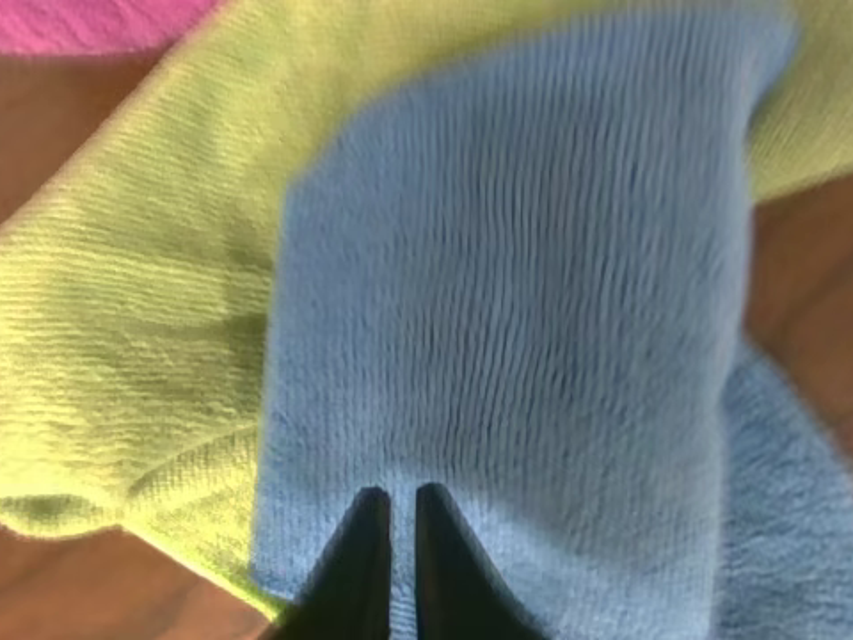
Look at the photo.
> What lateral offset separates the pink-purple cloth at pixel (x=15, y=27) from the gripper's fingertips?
10.9cm left.
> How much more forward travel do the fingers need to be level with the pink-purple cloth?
11.0cm.
